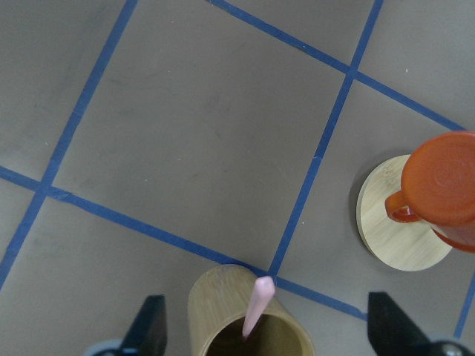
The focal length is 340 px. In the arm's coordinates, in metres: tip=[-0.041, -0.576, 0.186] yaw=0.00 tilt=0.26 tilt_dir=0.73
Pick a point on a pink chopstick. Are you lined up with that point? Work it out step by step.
Pink chopstick: pixel (254, 306)
Where the gripper would land: (264, 303)
Gap right in the picture ≈ -0.003 m
Gap up in the picture ≈ -0.004 m
Picture right, in the arm's axes = (cos(yaw), sin(yaw)) = (cos(0.00), sin(0.00)) = (1.000, 0.000)
Picture up, in the arm's axes = (-sin(yaw), cos(yaw)) = (0.000, 1.000)
Move = gap right * picture right + gap up * picture up = -0.003 * (1.000, 0.000) + (-0.004) * (0.000, 1.000) = (-0.003, -0.004) m
Goal = tip + move = (-0.041, -0.576) + (-0.003, -0.004) = (-0.044, -0.580) m
Length of the move = sqrt((-0.003)^2 + (-0.004)^2) = 0.005 m
Lined up (within 0.02 m)? 0.005 < 0.02, so yes
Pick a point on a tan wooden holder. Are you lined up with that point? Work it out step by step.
Tan wooden holder: pixel (211, 304)
Where the gripper would land: (264, 303)
Gap right in the picture ≈ -0.014 m
Gap up in the picture ≈ -0.029 m
Picture right, in the arm's axes = (cos(yaw), sin(yaw)) = (cos(0.00), sin(0.00)) = (1.000, 0.000)
Picture up, in the arm's axes = (-sin(yaw), cos(yaw)) = (0.000, 1.000)
Move = gap right * picture right + gap up * picture up = -0.014 * (1.000, 0.000) + (-0.029) * (0.000, 1.000) = (-0.014, -0.029) m
Goal = tip + move = (-0.041, -0.576) + (-0.014, -0.029) = (-0.055, -0.605) m
Length of the move = sqrt((-0.014)^2 + (-0.029)^2) = 0.032 m
Lined up (within 0.02 m)? 0.032 >= 0.02, so no
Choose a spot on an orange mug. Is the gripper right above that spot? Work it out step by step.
Orange mug: pixel (444, 178)
Where the gripper would land: (264, 303)
Gap right in the picture ≈ 0.135 m
Gap up in the picture ≈ 0.061 m
Picture right, in the arm's axes = (cos(yaw), sin(yaw)) = (cos(0.00), sin(0.00)) = (1.000, 0.000)
Picture up, in the arm's axes = (-sin(yaw), cos(yaw)) = (0.000, 1.000)
Move = gap right * picture right + gap up * picture up = 0.135 * (1.000, 0.000) + 0.061 * (0.000, 1.000) = (0.135, 0.061) m
Goal = tip + move = (-0.041, -0.576) + (0.135, 0.061) = (0.094, -0.515) m
Length of the move = sqrt(0.135^2 + 0.061^2) = 0.148 m
Lined up (within 0.02 m)? 0.148 >= 0.02, so no
